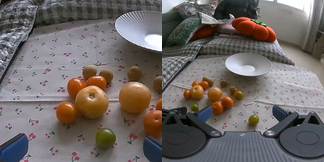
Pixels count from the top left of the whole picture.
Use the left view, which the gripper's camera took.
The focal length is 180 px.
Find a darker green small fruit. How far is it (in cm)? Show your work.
Position in the image: (105, 137)
Endpoints: (95, 138), (116, 138)
Size in pixels = 116 − 95 = 21 px
Physical size ≈ 2.8 cm
Depth = focal length × physical size / size in pixels = 180 × 2.8 / 21 = 24.0 cm
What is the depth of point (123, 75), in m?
0.346
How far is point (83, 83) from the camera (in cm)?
30.7
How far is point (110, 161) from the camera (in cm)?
23.2
